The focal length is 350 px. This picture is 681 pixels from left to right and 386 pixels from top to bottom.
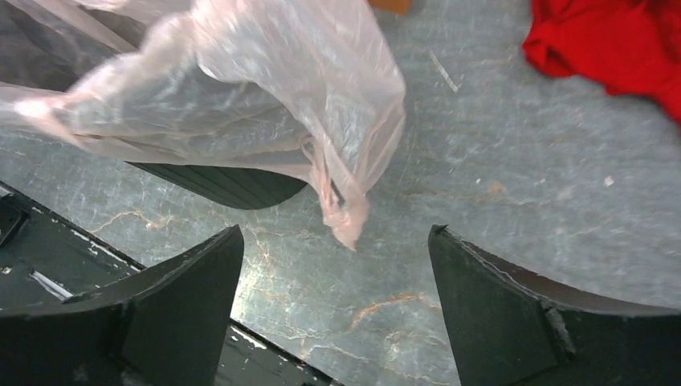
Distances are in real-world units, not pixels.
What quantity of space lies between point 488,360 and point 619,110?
0.462 metres

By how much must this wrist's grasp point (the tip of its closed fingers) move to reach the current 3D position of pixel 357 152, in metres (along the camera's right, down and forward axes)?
(0.011, -0.038, 0.024)

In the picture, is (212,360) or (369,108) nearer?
(212,360)

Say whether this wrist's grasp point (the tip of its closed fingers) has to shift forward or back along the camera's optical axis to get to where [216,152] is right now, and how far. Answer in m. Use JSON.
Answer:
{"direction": "forward", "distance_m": 0.056}

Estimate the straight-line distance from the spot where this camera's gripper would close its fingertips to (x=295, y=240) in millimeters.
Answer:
262

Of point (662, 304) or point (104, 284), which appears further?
point (104, 284)

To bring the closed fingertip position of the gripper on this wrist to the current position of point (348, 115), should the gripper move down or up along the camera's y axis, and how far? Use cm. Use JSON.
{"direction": "up", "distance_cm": 5.5}

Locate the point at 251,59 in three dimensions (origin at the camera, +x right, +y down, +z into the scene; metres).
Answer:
(-0.036, -0.056, 0.145)

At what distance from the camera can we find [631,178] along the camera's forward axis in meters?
0.389

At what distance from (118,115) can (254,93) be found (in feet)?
0.203

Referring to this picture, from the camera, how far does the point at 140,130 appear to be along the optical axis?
168 millimetres

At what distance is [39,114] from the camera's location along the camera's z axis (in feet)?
0.503

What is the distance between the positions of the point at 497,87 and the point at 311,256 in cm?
31.3

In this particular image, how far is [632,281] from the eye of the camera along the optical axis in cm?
35.9

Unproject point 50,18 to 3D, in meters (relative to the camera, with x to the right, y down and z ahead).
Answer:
(-0.221, -0.134, 0.264)

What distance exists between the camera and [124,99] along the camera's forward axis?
0.154 metres

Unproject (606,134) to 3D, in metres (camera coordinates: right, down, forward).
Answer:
(0.317, -0.070, 0.406)

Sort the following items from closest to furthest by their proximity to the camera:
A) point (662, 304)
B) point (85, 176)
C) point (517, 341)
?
point (517, 341)
point (662, 304)
point (85, 176)

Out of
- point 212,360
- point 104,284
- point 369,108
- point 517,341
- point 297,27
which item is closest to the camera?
point 517,341

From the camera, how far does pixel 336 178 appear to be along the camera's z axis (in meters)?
0.179

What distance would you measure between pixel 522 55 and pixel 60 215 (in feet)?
2.072

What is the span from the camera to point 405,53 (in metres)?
0.464

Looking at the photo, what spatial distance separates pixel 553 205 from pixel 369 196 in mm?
208

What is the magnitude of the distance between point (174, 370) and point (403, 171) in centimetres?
35.7

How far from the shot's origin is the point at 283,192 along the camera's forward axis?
1.304 ft

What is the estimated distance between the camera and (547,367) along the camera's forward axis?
0.065 metres

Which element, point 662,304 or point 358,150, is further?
point 662,304
